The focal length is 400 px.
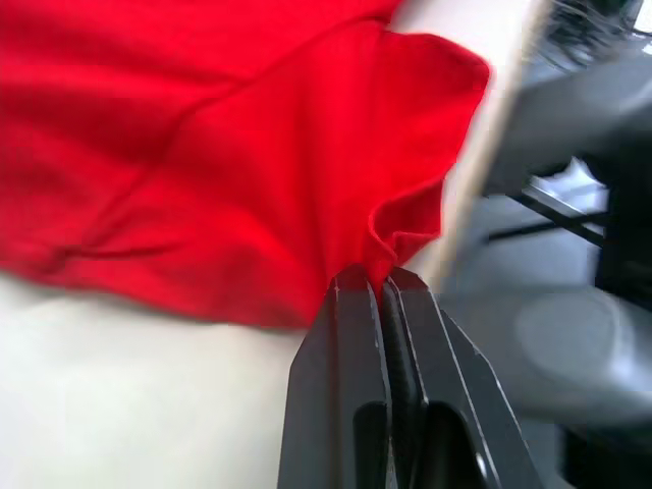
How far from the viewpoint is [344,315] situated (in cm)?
6.9

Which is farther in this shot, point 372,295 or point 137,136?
point 137,136

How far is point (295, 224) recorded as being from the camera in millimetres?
108

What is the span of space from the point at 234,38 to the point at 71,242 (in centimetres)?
8.5

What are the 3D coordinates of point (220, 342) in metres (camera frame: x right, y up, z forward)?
(-0.028, -0.026, 0.108)

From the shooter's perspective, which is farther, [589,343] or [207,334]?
[589,343]

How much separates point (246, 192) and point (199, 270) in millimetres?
25

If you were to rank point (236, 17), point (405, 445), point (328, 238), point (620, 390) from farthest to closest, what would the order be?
1. point (620, 390)
2. point (236, 17)
3. point (328, 238)
4. point (405, 445)

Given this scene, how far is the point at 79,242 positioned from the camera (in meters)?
0.112

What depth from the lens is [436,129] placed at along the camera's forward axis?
0.416 feet

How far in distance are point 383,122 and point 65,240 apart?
0.101 m

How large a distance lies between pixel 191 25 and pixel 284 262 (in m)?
0.093

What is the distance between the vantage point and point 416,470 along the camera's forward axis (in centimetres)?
6.1

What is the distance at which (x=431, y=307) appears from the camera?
70 mm

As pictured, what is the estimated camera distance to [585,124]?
331 mm

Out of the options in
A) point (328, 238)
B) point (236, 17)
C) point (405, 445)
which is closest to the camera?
point (405, 445)

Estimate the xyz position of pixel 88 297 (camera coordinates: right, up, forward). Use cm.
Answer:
(-6.6, -1.4, 11.0)

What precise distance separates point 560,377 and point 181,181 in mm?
277

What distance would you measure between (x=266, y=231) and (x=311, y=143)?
3.0 cm

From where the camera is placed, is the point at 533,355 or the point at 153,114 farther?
the point at 533,355

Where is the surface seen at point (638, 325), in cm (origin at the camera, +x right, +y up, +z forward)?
(21.2, -5.4, 26.7)

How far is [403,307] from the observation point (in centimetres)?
6.9

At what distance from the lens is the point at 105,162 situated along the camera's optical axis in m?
0.118
